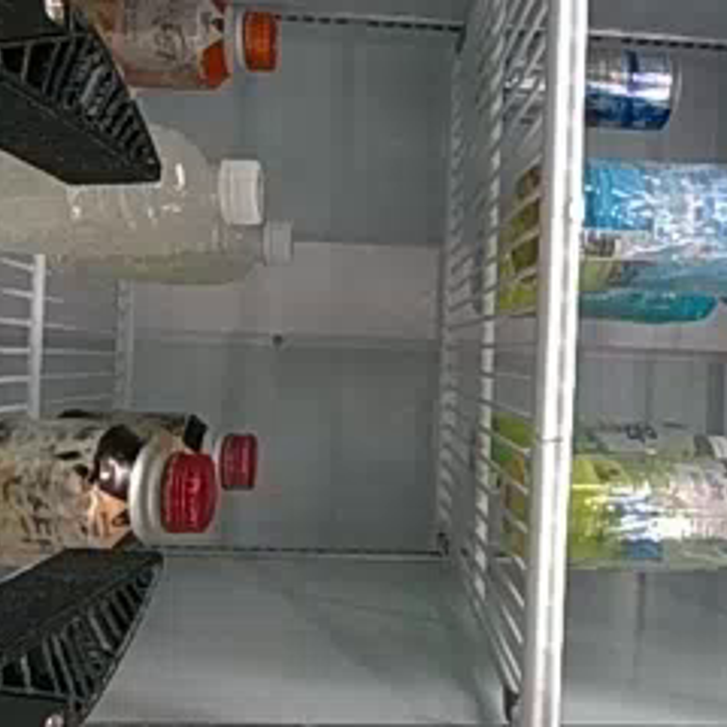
(1) How much jaw opening does the red cap near (192, 471) require?
A) 2.3cm
B) 7.9cm
C) 4.3cm
Solution: A)
(2) I'd like the real length of the red cap near (192, 471), please.
A) 3.5cm
B) 1.4cm
C) 2.2cm
Solution: A)
(3) What distance separates the red cap near (192, 471) from the camera?
A) 15.5cm
B) 30.3cm
Solution: B)
